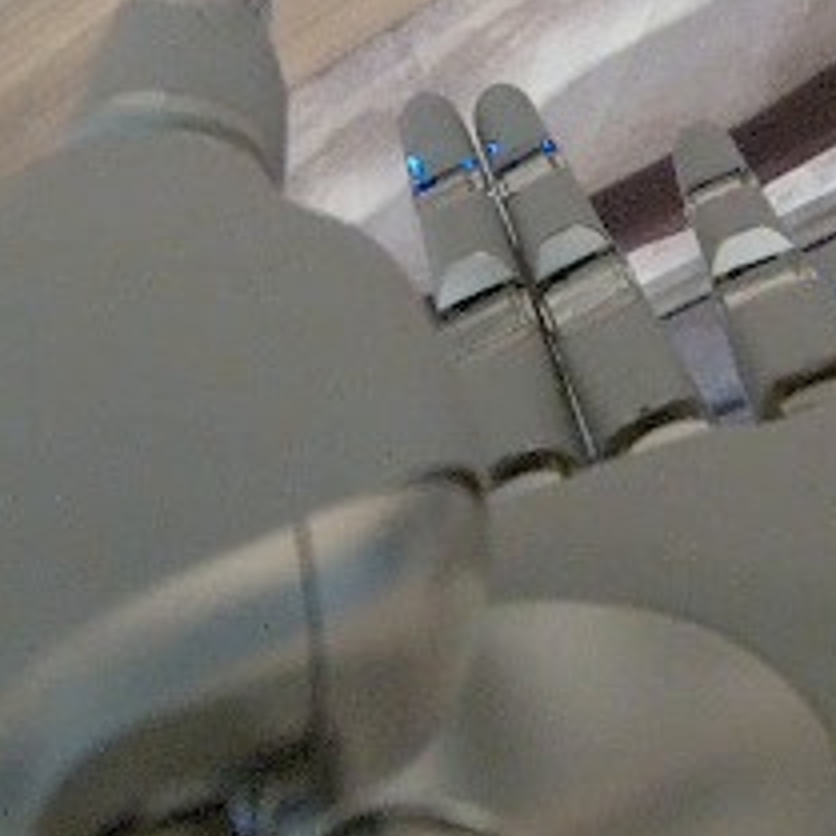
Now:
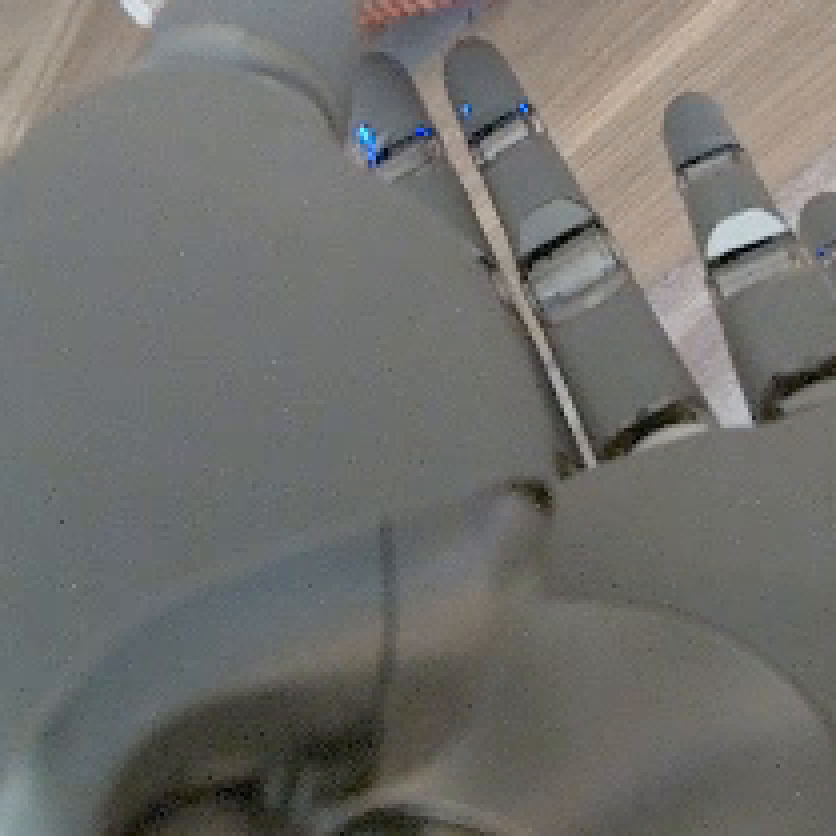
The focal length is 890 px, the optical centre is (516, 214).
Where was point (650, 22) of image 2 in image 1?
out of view
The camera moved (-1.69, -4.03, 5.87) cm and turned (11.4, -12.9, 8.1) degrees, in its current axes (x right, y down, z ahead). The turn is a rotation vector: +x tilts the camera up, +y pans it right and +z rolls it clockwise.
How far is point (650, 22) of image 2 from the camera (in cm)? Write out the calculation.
Same point in image 1: out of view, so can't triangulate
Depth ≈ 25.9 cm
